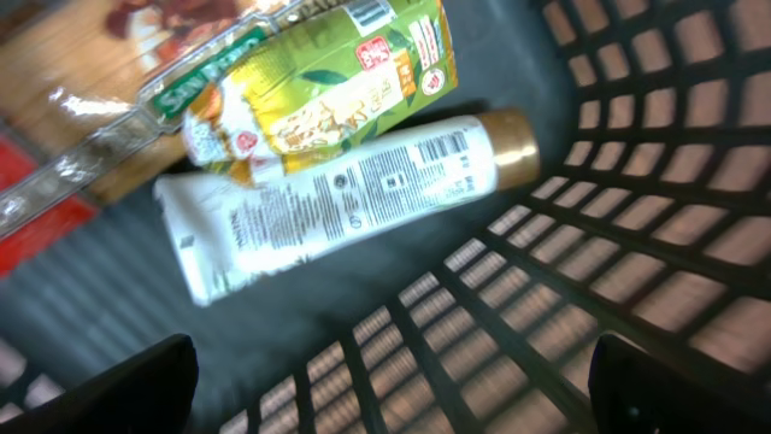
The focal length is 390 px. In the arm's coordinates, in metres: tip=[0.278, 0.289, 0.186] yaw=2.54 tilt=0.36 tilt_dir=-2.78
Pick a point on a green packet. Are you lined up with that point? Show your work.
Green packet: at (330, 82)
Spot straight below the gripper: (337, 243)
Gap right in the picture ≈ -0.004 m
Gap up in the picture ≈ 0.080 m
Picture right, in the arm's axes = (cos(yaw), sin(yaw)) = (cos(2.54), sin(2.54)) = (-0.824, 0.566)
Picture up, in the arm's axes = (-sin(yaw), cos(yaw)) = (-0.566, -0.824)
Move = gap right × picture right + gap up × picture up = -0.004 × (-0.824, 0.566) + 0.080 × (-0.566, -0.824) = (-0.042, -0.068) m
New position = tip + move = (0.278, 0.289) + (-0.042, -0.068) = (0.236, 0.221) m
Distance to move = √((-0.042)² + (-0.068)²) = 0.080 m
Lined up (within 0.02 m)? 0.080 ≥ 0.02, so no
